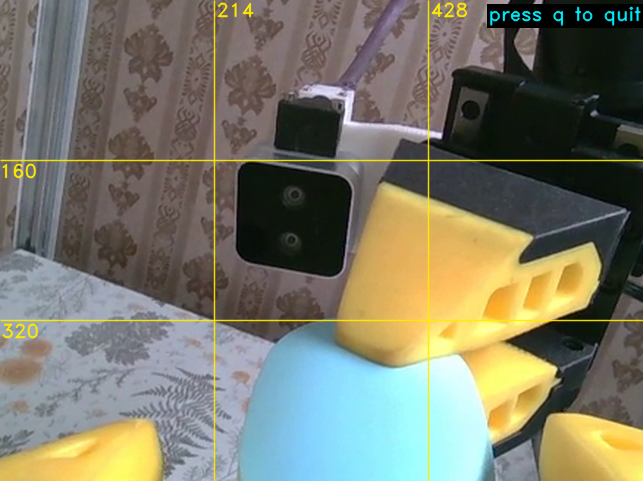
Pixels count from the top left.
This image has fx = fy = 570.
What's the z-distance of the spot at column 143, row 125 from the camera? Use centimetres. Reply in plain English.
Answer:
The depth of the spot at column 143, row 125 is 76.2 cm.
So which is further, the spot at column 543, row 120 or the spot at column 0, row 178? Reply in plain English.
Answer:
Comparing the spot at column 543, row 120 with the spot at column 0, row 178, the object at greater depth is the spot at column 0, row 178.
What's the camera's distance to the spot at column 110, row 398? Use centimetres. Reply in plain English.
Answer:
The spot at column 110, row 398 has a depth from the camera of 55.6 cm.
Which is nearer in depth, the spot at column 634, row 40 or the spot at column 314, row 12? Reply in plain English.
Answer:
When the spot at column 634, row 40 and the spot at column 314, row 12 are compared by distance to the camera, the closer is the spot at column 634, row 40.
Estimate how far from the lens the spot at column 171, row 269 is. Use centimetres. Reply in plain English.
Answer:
Relative to the camera, the spot at column 171, row 269 sits at a depth of 81.2 cm.
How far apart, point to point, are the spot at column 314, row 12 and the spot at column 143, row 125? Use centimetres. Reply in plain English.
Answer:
Going straight from the spot at column 314, row 12 to the spot at column 143, row 125 covers 27.2 cm.
